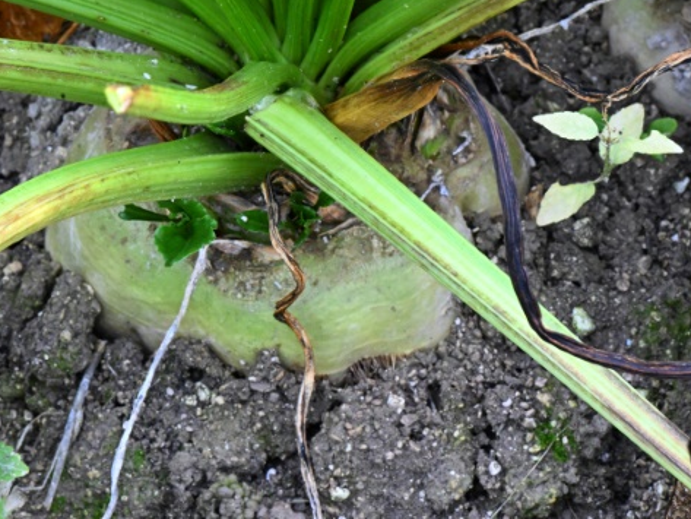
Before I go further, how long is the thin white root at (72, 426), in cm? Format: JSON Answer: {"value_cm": 7}
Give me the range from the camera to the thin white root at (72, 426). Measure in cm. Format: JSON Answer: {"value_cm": 70}
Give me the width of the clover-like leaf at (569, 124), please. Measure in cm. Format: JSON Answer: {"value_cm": 1}
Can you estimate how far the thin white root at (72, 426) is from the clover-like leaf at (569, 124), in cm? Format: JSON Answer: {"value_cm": 22}
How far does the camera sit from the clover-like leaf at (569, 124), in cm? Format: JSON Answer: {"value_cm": 63}
